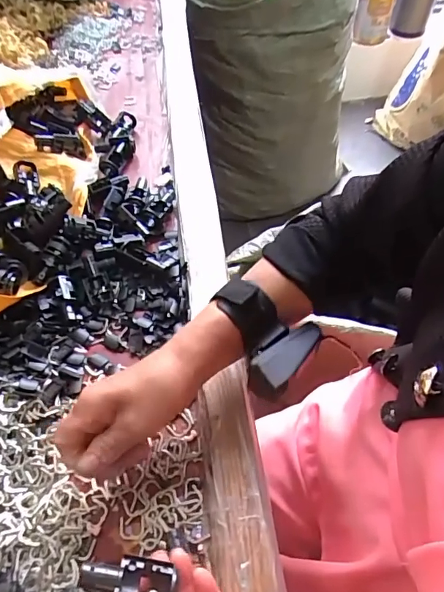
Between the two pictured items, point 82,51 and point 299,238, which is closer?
point 299,238

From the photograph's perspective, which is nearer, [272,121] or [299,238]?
[299,238]

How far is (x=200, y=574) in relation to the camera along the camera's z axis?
0.880ft

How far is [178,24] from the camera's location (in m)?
1.056

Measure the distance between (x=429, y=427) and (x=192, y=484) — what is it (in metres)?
0.207

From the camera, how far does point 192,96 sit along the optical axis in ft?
3.550

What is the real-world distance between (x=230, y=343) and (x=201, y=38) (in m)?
0.894

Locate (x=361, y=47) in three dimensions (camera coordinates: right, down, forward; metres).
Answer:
(0.475, -0.851, 1.614)

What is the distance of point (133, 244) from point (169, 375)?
8.48 inches

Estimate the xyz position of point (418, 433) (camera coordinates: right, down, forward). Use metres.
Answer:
(0.095, 0.067, 0.228)

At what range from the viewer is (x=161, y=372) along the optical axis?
322 mm

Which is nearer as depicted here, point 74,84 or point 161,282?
point 161,282

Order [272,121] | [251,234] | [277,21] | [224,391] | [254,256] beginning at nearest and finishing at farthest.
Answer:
[224,391] < [254,256] < [277,21] < [272,121] < [251,234]

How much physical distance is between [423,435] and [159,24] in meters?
0.864

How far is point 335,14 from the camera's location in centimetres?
96.1

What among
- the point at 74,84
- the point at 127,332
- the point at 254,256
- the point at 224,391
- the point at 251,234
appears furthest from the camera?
the point at 251,234

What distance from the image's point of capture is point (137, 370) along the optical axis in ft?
1.069

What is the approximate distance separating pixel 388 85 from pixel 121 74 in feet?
4.389

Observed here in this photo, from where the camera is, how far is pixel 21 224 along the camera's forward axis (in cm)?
49.1

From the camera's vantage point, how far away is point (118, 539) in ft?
1.117

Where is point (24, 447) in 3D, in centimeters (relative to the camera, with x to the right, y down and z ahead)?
(-16.5, 12.7, 37.7)

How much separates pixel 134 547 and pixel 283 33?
962 mm

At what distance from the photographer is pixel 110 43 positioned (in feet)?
2.669
